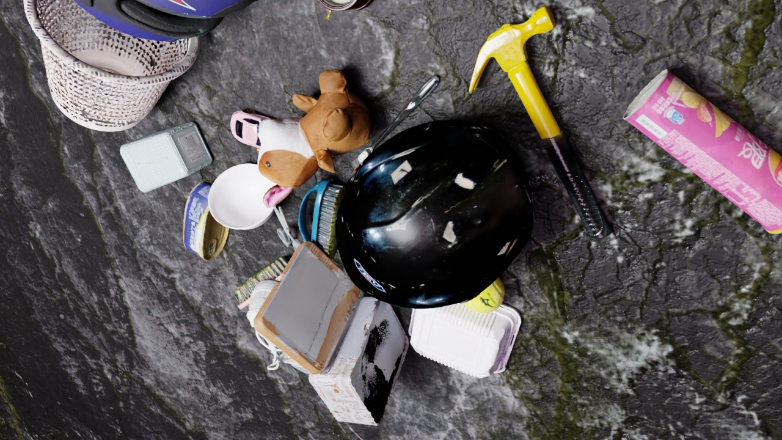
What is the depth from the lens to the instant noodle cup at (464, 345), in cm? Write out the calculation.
Opposite edges: (408, 328), (518, 330)
True size across the line of sight ≈ 17.6 cm
Size in pixels = √((518 - 408)² + (330 - 328)²) = 110 px
Focal length ≈ 560 px
Depth = focal length · true size / size in pixels = 560 · 17.6 / 110 = 89.6 cm
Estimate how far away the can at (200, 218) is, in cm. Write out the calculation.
Opposite edges: (191, 191), (217, 255)
True size across the line of sight ≈ 12.6 cm
Size in pixels = √((217 - 191)² + (255 - 191)²) = 69 px
Depth = focal length · true size / size in pixels = 560 · 12.6 / 69 = 102.3 cm
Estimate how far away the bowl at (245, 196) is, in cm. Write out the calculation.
Opposite edges: (209, 208), (273, 208)
True size across the line of sight ≈ 10.9 cm
Size in pixels = 273 - 209 = 64 px
Depth = focal length · true size / size in pixels = 560 · 10.9 / 64 = 95.4 cm
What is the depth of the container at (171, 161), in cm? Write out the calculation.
Opposite edges: (128, 170), (204, 140)
True size across the line of sight ≈ 14.2 cm
Size in pixels = √((204 - 128)² + (170 - 140)²) = 82 px
Depth = focal length · true size / size in pixels = 560 · 14.2 / 82 = 97.0 cm
